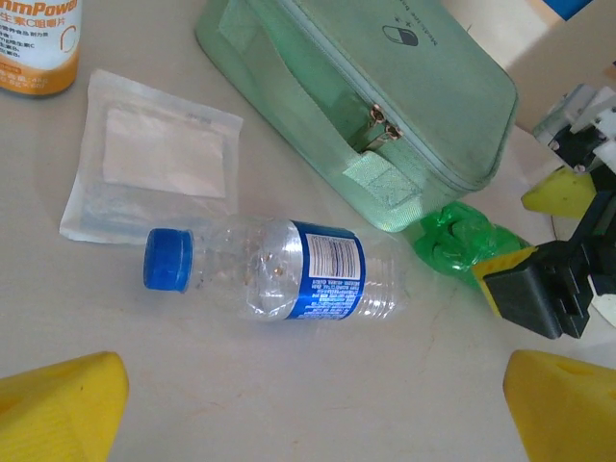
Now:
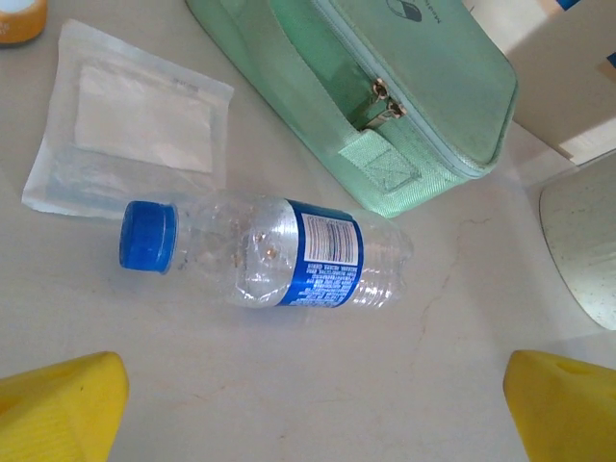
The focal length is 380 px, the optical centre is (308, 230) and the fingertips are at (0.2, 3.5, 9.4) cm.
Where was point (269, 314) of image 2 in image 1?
[280, 327]
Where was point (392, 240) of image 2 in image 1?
[393, 254]
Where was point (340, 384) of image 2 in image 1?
[350, 392]
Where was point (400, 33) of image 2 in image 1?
[396, 59]
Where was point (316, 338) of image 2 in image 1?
[326, 349]
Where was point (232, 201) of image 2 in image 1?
[242, 225]
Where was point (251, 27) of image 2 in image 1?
[257, 62]
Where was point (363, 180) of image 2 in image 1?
[367, 197]
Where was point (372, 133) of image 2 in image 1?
[373, 154]
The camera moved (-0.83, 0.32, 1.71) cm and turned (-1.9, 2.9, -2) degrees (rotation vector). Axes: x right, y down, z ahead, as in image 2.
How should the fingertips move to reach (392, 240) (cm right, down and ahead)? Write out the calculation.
Same point in image 1: (393, 254)
Lens distortion: small
Corrected for the turn = (393, 254) rotated by (1.9, -2.9, 2) degrees = (372, 244)
Parallax in x = 372 - 392 = -20 px
Pixels from centre = 372 - 308 = 64 px
Depth = (focal length · move right - pixels from centre · move ahead) / parallax = (380 · (-0.83) - 64 · 1.71) / (-20) = (-315.4 - 109.44) / (-20) = -424.84 / (-20) = 21.2 cm
Right of the camera = (x - centre x) · depth / focal length = (392 - 308) · 21.2 / 380 = 4.7 cm
Down from the camera = (y - centre y) · depth / focal length = (240 - 230) · 21.2 / 380 = 0.6 cm
From the fingertips = (right, down, depth) - fingertips = (4.7, 0.6, 21.2) - (0.2, 3.5, 9.4) = (4.5, -2.9, 11.8) cm
Is that point where the fingertips would close? no
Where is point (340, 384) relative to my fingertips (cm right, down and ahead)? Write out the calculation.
Same point in image 1: (350, 392)
Lens distortion: small
Corrected for the turn = (350, 392) rotated by (1.9, -2.9, 2) degrees = (325, 378)
Parallax in x = 325 - 340 = -15 px
Pixels from centre = 325 - 308 = 17 px
Depth = (focal length · move right - pixels from centre · move ahead) / parallax = (380 · (-0.83) - 17 · 1.71) / (-15) = (-315.4 - 29.07) / (-15) = -344.47 / (-15) = 23.0 cm
Right of the camera = (x - centre x) · depth / focal length = (340 - 308) · 23.0 / 380 = 1.9 cm
Down from the camera = (y - centre y) · depth / focal length = (384 - 230) · 23.0 / 380 = 9.3 cm
From the fingertips = (right, down, depth) - fingertips = (1.9, 9.3, 23.0) - (0.2, 3.5, 9.4) = (1.7, 5.8, 13.6) cm
Is that point where the fingertips would close? no
